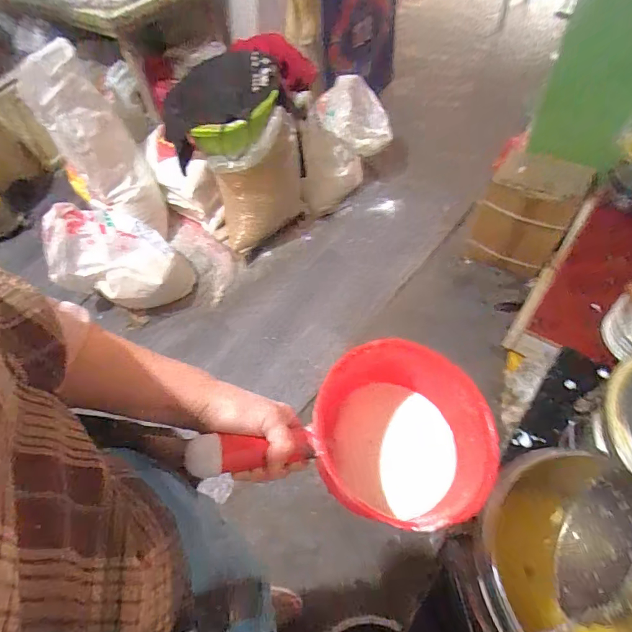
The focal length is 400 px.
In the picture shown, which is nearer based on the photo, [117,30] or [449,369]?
[449,369]

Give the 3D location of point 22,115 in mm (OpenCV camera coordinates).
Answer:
(-1314, -895, 1809)

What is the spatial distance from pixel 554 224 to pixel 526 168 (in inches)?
8.33

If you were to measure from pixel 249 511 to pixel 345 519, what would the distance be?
0.264 m

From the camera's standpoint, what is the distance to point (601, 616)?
306mm

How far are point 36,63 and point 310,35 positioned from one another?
104.5 cm

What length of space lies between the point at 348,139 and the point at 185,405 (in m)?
1.516

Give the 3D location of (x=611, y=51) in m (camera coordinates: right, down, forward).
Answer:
(0.808, -0.723, 1.105)

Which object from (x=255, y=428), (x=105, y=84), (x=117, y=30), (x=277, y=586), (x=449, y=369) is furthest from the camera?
(x=105, y=84)

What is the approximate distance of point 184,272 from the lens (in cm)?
167.9

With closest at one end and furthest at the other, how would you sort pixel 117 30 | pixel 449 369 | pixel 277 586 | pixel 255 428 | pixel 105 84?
pixel 255 428 → pixel 449 369 → pixel 277 586 → pixel 117 30 → pixel 105 84

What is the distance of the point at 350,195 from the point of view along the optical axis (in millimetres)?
1800

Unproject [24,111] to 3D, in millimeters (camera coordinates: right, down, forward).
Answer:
(-1283, -900, 1781)

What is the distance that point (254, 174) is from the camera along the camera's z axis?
57.04 inches

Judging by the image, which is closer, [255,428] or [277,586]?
[255,428]

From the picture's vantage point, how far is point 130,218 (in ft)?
4.978

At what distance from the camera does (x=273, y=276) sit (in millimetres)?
1620

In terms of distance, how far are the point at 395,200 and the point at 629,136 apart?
82.9cm

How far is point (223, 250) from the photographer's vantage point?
1660 mm

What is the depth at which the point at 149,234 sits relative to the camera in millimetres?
1482

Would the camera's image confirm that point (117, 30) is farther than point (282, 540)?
Yes

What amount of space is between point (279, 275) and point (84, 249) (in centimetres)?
68.0

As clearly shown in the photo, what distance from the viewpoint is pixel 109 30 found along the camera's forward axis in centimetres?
141.5
